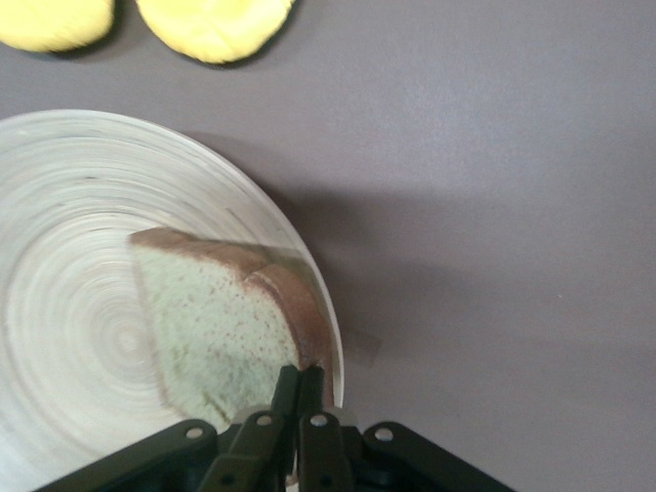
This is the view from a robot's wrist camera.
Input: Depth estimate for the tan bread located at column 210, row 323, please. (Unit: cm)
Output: It's 19.0 centimeters away.
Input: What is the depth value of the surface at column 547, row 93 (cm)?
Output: 21.3 centimeters or so.
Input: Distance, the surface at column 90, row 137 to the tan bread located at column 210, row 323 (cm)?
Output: approx 11.4 centimeters
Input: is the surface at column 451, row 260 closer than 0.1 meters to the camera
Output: No.
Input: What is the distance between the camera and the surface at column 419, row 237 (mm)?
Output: Maybe 238 millimeters.
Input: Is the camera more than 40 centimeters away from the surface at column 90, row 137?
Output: No.
